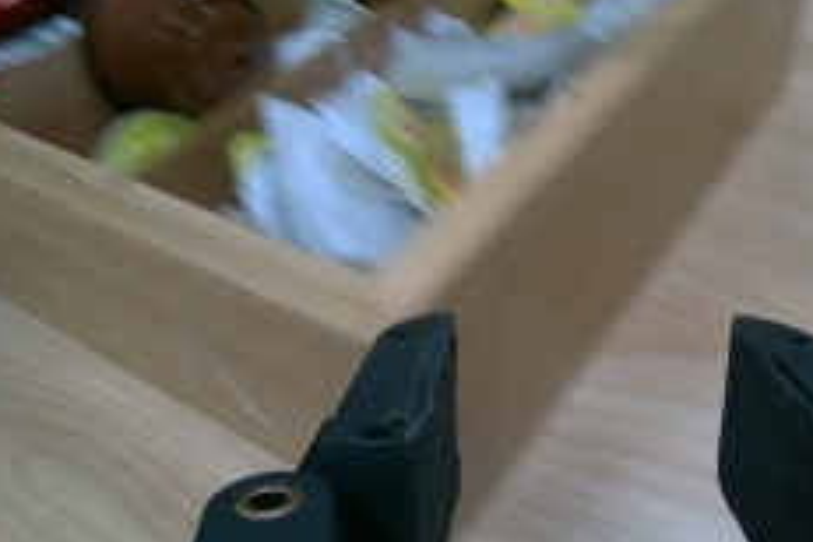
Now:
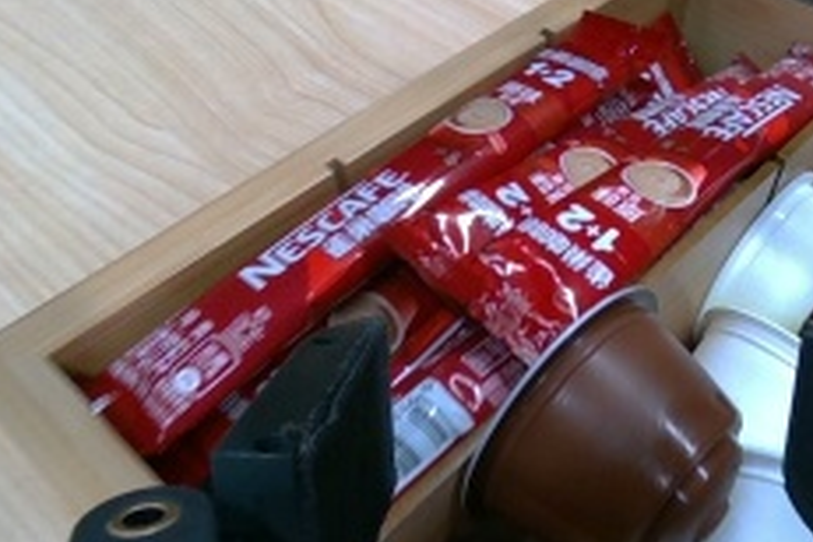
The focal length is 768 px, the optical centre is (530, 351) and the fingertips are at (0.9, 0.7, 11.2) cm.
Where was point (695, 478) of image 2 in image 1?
[205, 16]
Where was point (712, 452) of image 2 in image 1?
out of view
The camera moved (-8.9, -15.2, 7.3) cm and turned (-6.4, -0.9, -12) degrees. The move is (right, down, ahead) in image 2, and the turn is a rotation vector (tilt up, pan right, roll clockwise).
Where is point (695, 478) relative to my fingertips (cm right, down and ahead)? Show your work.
Same point in image 1: (205, 16)
Lens distortion: small
Without the rotation = (205, 16) rotated by (6.4, 0.9, 12) degrees = (289, -153)
Disparity in y = -153 − 478 = -631 px
Pixels from centre = -153 − 351 = -504 px
Depth = (focal length × move down − pixels from centre × move ahead) / disparity = (768 × (-15.2) − (-504) × 7.3) / (-631) = (-11673.6 − (-3679.2)) / (-631) = -7994.4 / (-631) = 12.7 cm
Right of the camera = (x − centre x) × depth / focal length = (695 − 530) × 12.7 / 768 = 2.7 cm
Down from the camera = (y − centre y) × depth / focal length = (478 − 351) × 12.7 / 768 = 2.1 cm
From the fingertips = (right, down, depth) − fingertips = (2.7, 2.1, 12.7) − (0.9, 0.7, 11.2) = (1.8, 1.4, 1.5) cm
Between the fingers? no
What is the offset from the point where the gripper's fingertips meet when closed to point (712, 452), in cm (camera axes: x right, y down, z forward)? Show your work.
Same point in image 1: out of view, so can't triangulate
Estimated depth ≈ 12.5 cm
Right of the camera = (x − centre x) × depth / focal length = (712 − 530) × 12.5 / 768 = 3.0 cm
Down from the camera = (y − centre y) × depth / focal length = (452 − 351) × 12.5 / 768 = 1.6 cm
From the fingertips = (right, down, depth) − fingertips = (3.0, 1.6, 12.5) − (0.9, 0.7, 11.2) = (2.1, 0.9, 1.3) cm
Between the fingers? maybe
